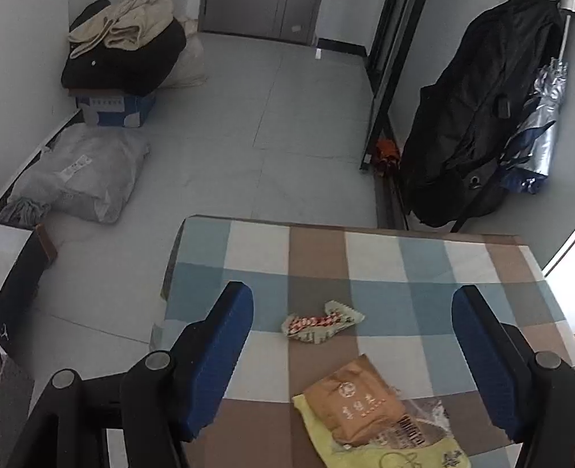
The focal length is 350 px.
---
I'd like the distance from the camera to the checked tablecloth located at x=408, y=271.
36.6cm
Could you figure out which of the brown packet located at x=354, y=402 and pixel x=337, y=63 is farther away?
pixel x=337, y=63
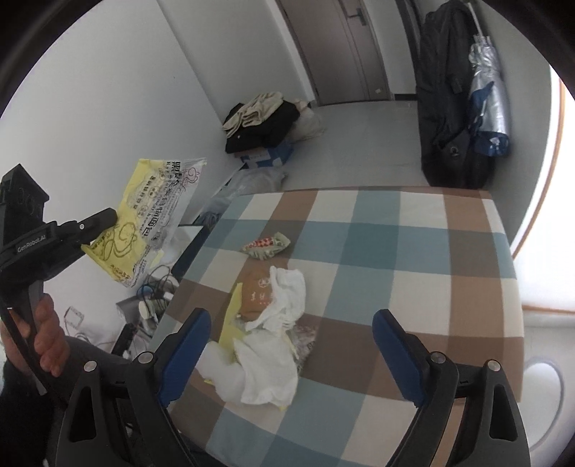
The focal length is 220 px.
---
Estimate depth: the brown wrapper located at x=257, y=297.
23.7cm
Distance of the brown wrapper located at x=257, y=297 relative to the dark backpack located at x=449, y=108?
45.3cm
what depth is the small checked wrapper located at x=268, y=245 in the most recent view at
27.5cm
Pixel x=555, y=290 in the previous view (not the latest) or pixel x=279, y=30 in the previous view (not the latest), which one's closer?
pixel x=555, y=290 in the previous view (not the latest)
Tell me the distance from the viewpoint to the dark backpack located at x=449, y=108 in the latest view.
26.7cm
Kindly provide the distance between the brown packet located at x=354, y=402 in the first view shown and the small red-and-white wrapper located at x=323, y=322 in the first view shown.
7.3cm
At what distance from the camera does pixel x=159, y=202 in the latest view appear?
16.3cm
